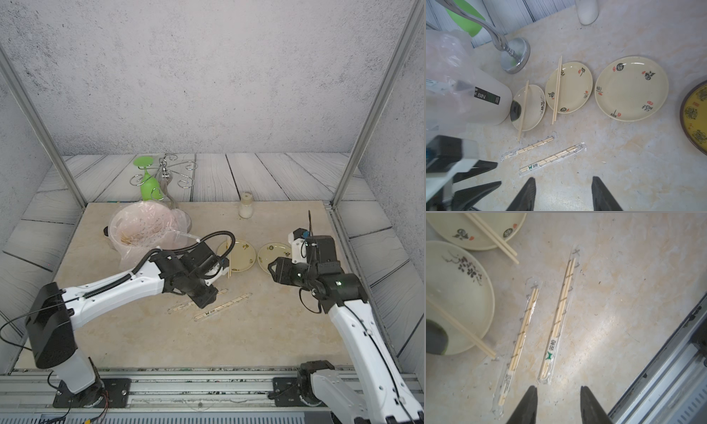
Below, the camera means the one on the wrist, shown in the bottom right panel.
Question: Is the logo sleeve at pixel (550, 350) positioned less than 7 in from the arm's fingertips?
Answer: yes

